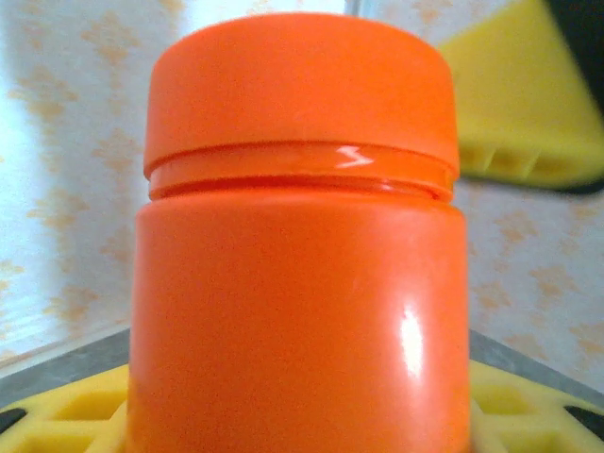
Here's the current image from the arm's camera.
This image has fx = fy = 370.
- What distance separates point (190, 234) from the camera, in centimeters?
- 5.1cm
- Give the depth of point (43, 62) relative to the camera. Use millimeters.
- 368mm
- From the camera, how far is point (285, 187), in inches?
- 2.0in
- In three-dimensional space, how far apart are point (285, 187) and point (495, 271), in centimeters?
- 63.5cm
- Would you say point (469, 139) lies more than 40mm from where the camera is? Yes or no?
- yes
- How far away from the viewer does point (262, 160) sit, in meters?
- 0.051m
